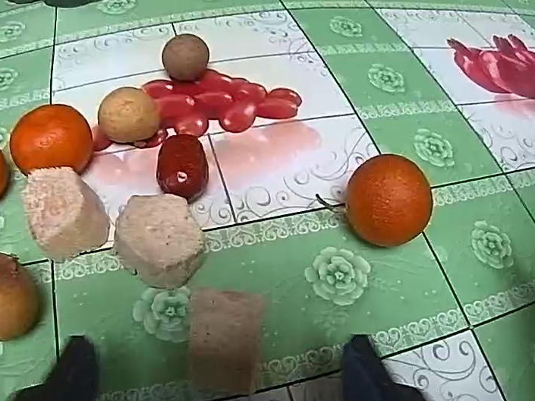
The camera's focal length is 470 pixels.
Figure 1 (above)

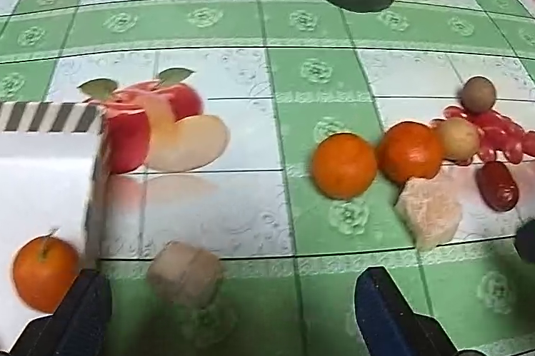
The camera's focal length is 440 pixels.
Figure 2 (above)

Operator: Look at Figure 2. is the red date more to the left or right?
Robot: Right
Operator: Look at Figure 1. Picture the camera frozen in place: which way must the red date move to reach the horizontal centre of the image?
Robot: Right
